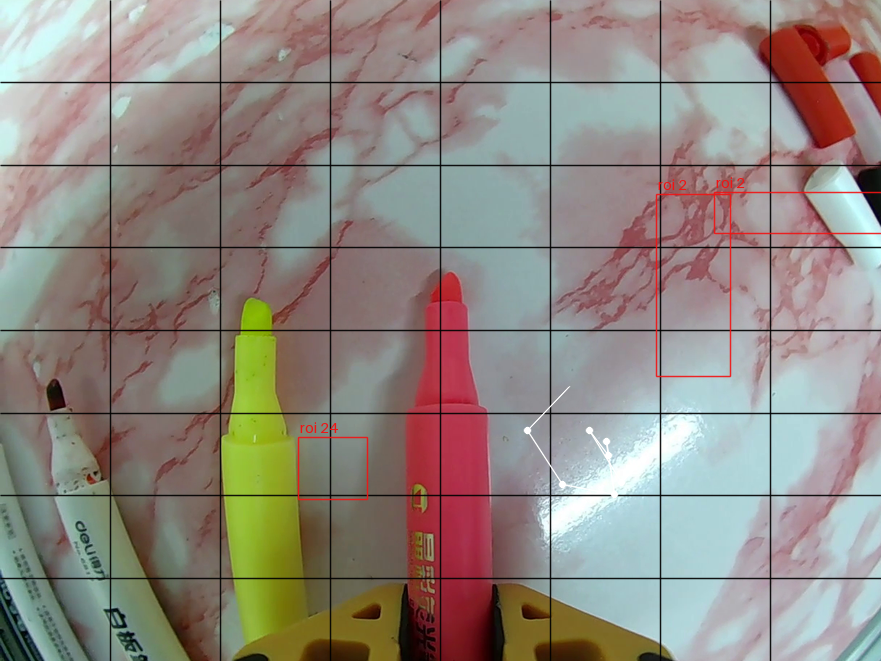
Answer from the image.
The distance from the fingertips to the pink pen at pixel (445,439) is 3.5 centimetres.
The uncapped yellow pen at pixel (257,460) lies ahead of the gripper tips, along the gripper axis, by 0.6 centimetres.
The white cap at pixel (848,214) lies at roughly 9.4 centimetres from the camera.
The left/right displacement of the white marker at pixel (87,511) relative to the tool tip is 7.4 centimetres to the left.
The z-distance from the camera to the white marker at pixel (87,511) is 7.9 centimetres.
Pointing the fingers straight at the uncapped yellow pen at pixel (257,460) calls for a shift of 2.9 centimetres to the left and 2.9 centimetres up.
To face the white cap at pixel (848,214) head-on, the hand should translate 11.7 centimetres to the right and 7.6 centimetres up.
